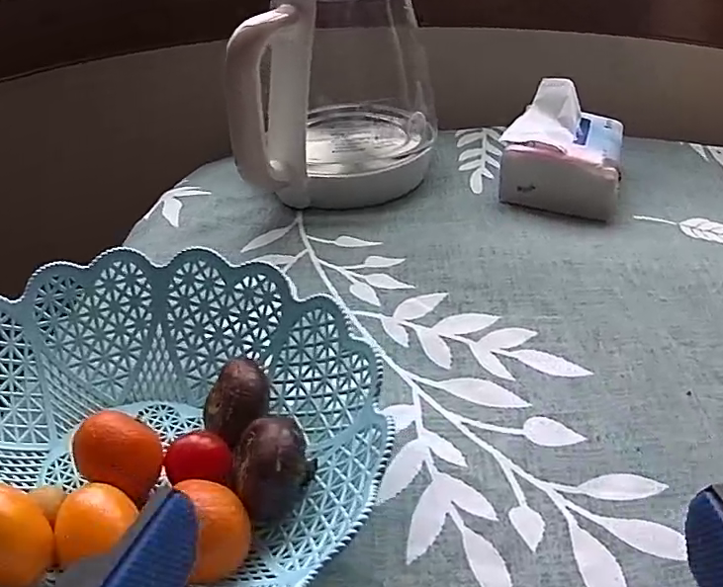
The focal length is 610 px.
Q: Taking point [392, 165] as the reference, how far behind it is point [197, 14] in depth (m)? Just the number.
A: 0.156
Q: Between point [337, 487] and point [329, 227], which is nearer the lens?
A: point [337, 487]
Q: Point [299, 352] is less than 0.7 m from camera, true?
A: Yes
Q: Need to know if point [689, 101] is further from the camera than point [503, 203].
A: Yes
